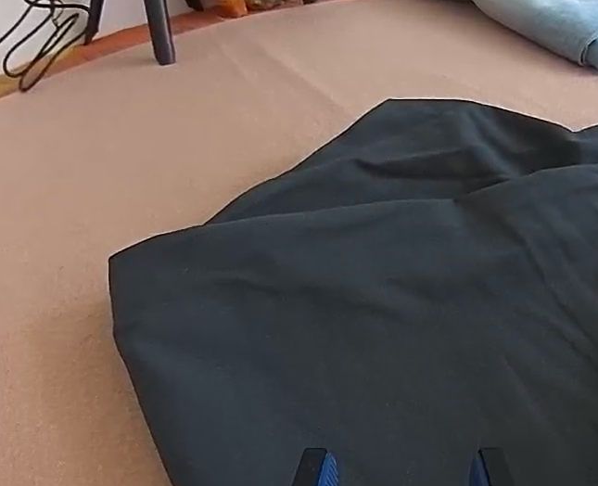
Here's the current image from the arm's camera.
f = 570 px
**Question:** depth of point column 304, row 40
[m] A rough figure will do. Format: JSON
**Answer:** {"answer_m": 0.44}

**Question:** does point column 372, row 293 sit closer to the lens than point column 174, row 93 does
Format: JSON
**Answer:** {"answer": true}

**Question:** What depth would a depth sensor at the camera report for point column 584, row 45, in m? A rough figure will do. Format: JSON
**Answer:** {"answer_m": 0.39}

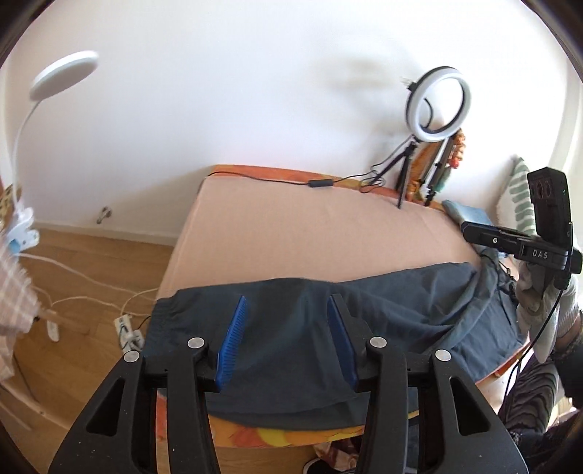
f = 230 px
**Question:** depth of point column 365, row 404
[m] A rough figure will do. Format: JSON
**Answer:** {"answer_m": 0.20}

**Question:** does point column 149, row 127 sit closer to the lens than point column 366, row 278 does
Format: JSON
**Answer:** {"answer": false}

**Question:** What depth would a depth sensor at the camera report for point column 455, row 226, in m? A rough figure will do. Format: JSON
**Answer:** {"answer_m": 0.64}

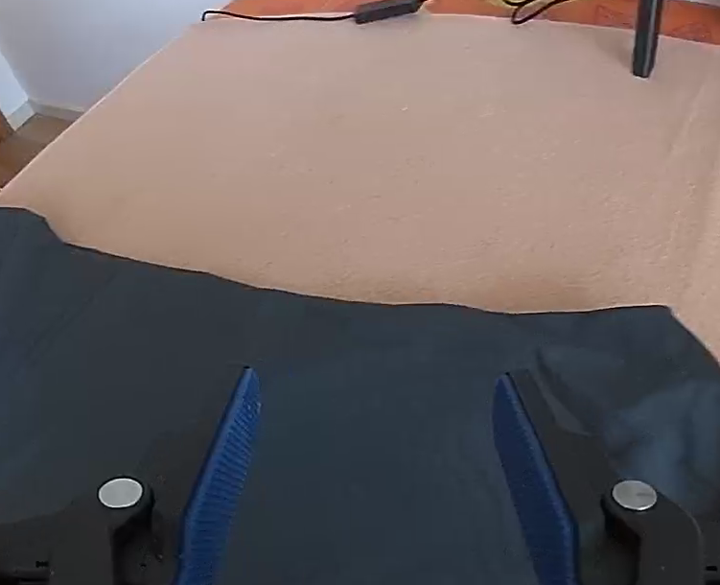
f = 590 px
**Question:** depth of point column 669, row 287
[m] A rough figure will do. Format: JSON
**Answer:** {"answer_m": 0.25}

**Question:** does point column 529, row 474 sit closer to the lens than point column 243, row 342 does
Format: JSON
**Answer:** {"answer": true}

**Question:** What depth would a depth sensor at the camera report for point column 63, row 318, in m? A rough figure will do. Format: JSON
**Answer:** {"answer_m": 0.35}

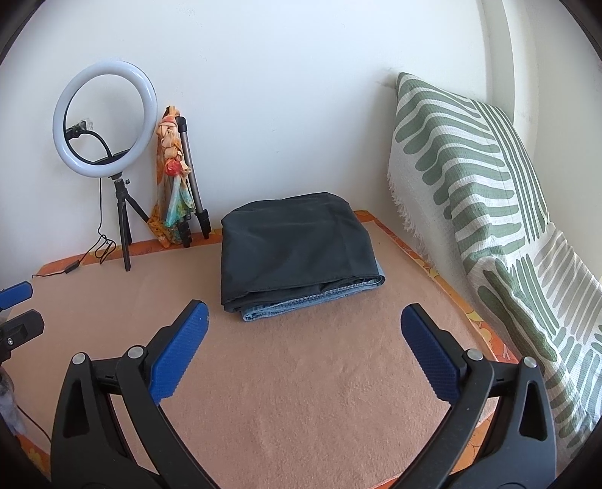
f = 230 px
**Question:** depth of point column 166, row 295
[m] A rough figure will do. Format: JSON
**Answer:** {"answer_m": 0.38}

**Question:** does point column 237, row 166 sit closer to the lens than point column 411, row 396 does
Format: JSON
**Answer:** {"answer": false}

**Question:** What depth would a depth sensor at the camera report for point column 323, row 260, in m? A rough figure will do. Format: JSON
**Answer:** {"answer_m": 0.35}

